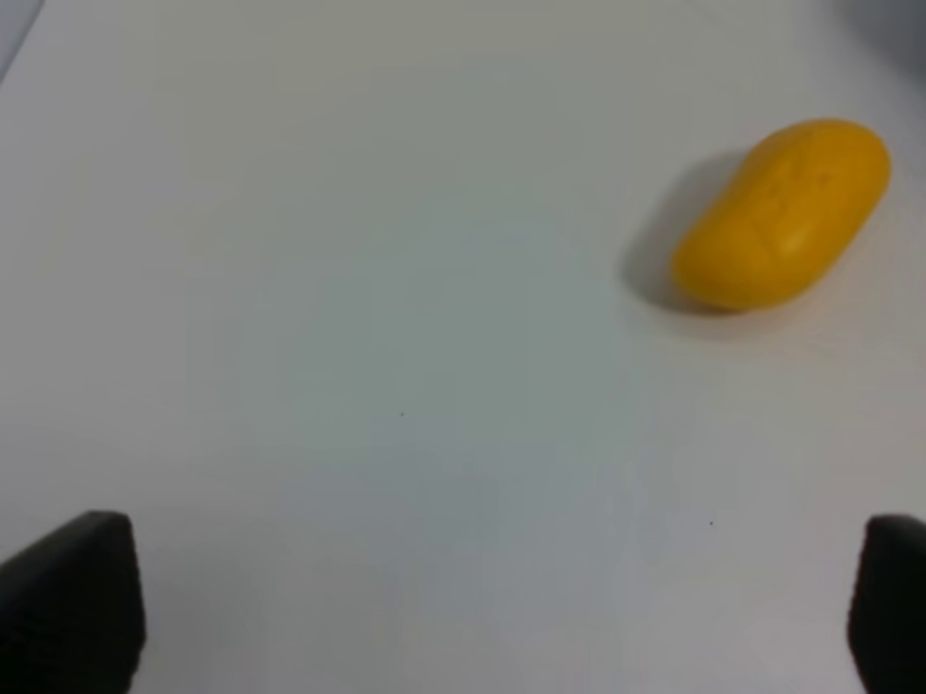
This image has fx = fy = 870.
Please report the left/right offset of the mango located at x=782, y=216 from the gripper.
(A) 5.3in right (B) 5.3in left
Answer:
A
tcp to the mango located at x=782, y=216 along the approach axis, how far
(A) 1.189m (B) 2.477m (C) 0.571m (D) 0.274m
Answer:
D
